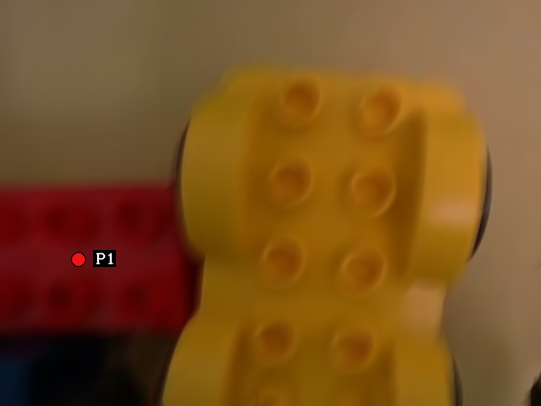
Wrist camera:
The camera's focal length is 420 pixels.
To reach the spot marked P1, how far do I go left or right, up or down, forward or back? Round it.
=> left: 5 centimeters, then up: 3 centimeters, then forward: 1 centimeter
